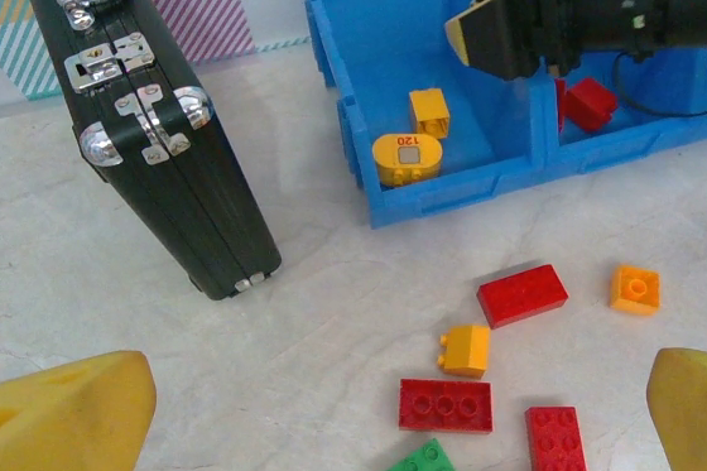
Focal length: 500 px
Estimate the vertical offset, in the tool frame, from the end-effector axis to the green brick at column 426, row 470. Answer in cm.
23.4 cm down

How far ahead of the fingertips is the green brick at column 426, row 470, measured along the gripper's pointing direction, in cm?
14.2 cm

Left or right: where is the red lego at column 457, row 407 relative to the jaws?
right

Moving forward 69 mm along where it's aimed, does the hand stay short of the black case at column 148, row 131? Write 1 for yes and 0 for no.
1

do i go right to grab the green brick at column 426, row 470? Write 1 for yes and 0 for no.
1

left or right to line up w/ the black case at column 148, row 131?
left

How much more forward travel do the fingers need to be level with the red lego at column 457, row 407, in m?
0.176 m

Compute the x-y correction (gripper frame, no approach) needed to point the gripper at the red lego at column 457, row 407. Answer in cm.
4.3 cm right, 21.5 cm down

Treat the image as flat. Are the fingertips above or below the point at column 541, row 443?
above

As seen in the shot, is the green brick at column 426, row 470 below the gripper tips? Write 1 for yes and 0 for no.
1

